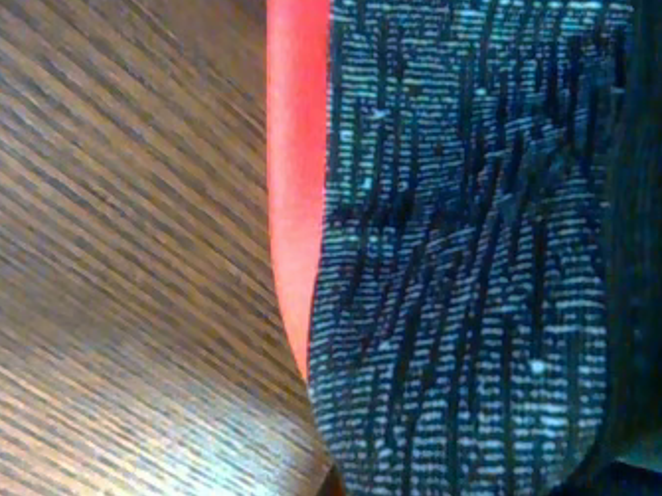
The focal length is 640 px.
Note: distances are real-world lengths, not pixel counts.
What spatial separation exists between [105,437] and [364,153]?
0.175 feet

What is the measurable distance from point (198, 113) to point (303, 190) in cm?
1.6

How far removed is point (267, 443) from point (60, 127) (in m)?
0.05

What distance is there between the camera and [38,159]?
0.08 meters

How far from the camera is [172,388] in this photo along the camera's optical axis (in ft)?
0.30

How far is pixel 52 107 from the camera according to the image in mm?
79

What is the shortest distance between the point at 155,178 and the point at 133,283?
0.046 feet

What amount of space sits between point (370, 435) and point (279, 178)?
3.2 cm

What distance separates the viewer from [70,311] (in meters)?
0.09

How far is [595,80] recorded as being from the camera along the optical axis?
0.236ft

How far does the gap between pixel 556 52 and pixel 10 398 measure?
0.08 m

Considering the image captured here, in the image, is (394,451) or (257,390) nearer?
(394,451)

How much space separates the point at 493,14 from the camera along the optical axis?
0.07 m

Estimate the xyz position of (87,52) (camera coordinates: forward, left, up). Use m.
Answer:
(0.077, 0.028, 0.023)

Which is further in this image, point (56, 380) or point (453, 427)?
point (56, 380)

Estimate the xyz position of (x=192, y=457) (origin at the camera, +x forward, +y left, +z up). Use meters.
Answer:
(0.095, 0.019, -0.030)

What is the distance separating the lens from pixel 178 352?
9.0 cm

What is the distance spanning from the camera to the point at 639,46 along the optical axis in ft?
0.24

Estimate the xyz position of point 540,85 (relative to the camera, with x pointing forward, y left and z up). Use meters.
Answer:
(0.073, -0.025, 0.019)

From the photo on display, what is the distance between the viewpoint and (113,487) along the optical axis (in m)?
0.10

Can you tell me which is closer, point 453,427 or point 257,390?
point 453,427
